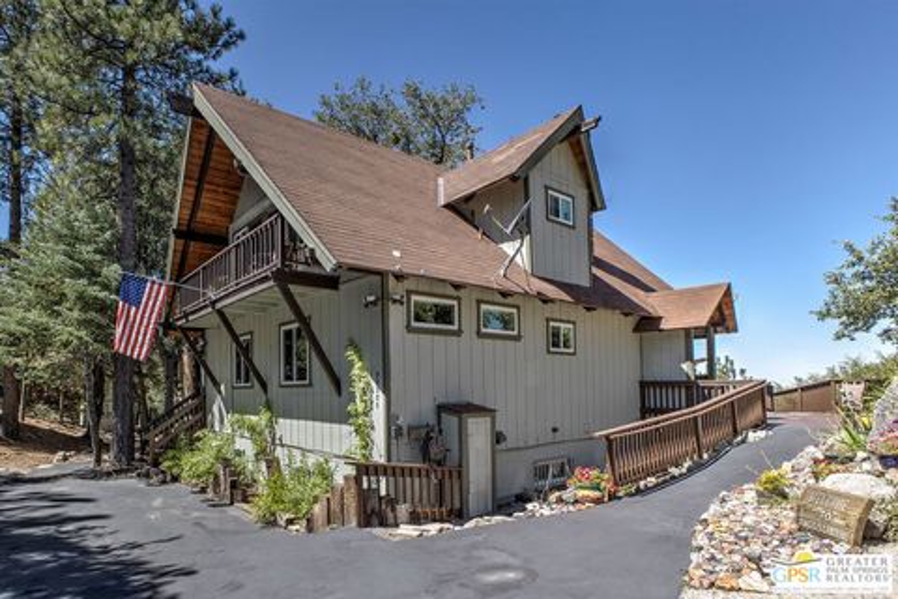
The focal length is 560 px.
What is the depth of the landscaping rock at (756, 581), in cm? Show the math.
Edges: (738, 583), (770, 585)
True span ≈ 30.0 cm
Span in pixels = √((770 − 738)² + (585 − 583)²) = 32 px
Depth = focal length × true span / span in pixels = 560 × 30.0 / 32 = 525.0 cm
